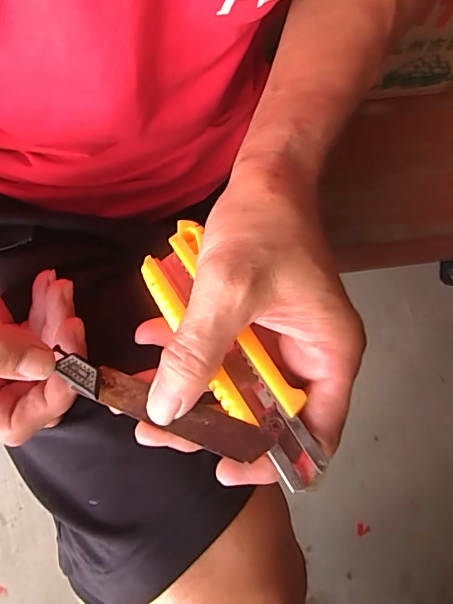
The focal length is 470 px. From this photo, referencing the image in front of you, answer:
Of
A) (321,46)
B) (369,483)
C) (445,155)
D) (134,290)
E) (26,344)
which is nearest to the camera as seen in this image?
(26,344)

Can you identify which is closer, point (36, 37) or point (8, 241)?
point (36, 37)

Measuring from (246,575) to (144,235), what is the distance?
0.238m

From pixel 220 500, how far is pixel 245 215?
0.134m

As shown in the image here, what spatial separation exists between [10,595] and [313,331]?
2.550 ft

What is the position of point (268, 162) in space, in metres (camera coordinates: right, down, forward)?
(0.018, -0.063, 0.210)

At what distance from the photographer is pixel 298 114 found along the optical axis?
0.741ft

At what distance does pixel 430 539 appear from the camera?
2.651 ft

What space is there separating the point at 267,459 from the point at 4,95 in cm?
25.6

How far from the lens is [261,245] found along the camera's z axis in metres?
0.195

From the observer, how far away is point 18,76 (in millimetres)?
264

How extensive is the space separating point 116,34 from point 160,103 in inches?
3.23

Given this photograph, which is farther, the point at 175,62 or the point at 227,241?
the point at 175,62

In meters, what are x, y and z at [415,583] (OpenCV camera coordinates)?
(0.303, 0.454, 0.782)

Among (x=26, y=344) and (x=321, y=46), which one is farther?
(x=321, y=46)

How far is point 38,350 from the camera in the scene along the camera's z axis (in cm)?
21.9

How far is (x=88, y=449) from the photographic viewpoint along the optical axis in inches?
9.75

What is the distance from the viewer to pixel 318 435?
20.2cm

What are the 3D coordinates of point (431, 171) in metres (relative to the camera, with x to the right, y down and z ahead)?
(0.287, -0.184, 0.669)

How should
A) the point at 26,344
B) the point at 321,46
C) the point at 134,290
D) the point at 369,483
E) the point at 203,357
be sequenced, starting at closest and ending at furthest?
the point at 203,357, the point at 26,344, the point at 321,46, the point at 134,290, the point at 369,483

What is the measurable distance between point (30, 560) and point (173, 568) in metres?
0.655

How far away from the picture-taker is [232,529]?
21.9cm

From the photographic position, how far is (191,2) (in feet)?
0.764
